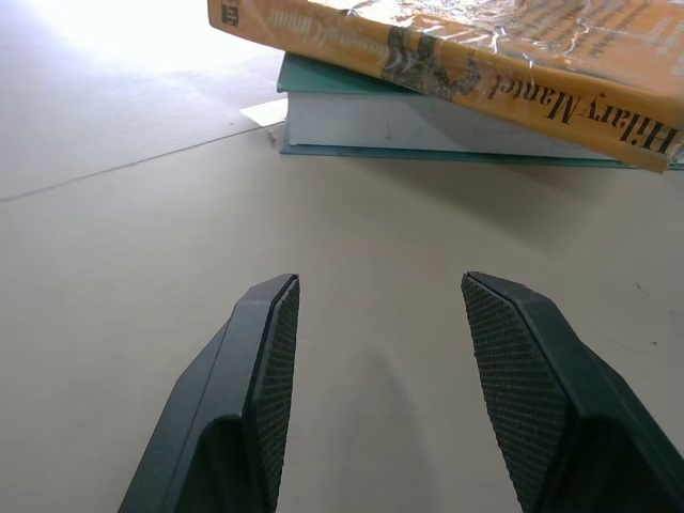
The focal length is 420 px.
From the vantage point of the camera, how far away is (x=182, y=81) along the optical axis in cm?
26.9

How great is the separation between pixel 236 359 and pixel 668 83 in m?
0.174

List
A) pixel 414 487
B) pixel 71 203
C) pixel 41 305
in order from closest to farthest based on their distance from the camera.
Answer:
1. pixel 414 487
2. pixel 41 305
3. pixel 71 203

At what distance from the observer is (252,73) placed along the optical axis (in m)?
0.283

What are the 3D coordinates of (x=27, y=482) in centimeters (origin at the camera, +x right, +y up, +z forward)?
(-7.4, -5.3, 9.8)

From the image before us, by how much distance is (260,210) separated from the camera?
0.178m

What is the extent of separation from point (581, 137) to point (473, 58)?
5.1 centimetres

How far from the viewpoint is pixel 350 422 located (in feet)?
0.359

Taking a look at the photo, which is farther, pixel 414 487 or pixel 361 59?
pixel 361 59

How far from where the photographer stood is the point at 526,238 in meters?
0.178

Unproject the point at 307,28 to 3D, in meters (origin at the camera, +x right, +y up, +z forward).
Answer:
(-0.017, 0.112, 0.204)

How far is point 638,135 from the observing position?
14.6 cm

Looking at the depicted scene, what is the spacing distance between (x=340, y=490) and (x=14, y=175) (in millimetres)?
193

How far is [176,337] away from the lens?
129mm

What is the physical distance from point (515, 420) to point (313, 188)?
139mm

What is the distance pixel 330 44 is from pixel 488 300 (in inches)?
6.32

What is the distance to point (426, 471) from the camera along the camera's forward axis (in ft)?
0.329

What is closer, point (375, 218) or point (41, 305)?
point (41, 305)

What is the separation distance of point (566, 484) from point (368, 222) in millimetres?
126

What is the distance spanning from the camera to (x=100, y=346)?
0.126m

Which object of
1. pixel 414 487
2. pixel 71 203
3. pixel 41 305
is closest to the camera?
pixel 414 487

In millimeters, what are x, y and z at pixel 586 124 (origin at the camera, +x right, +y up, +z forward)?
(90, 50, 154)

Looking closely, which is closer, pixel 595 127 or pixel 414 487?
pixel 414 487
